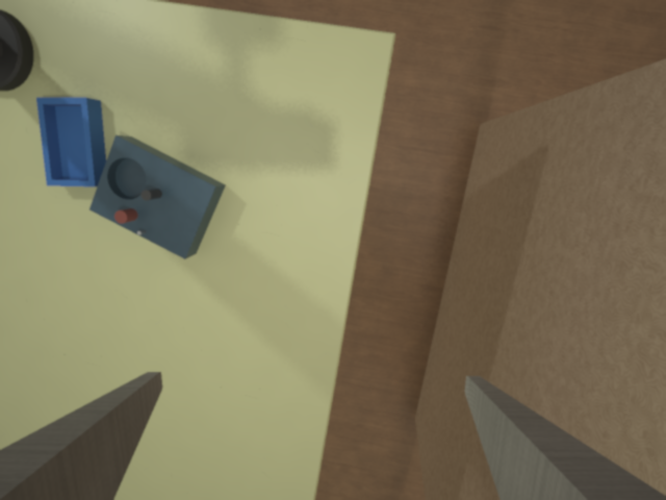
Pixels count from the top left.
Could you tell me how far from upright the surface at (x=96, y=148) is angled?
~2°
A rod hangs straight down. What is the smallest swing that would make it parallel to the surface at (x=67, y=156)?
~90°
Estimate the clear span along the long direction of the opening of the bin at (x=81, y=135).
~0.084 m
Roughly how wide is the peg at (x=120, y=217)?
~0.014 m
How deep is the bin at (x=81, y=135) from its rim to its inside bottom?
~0.019 m
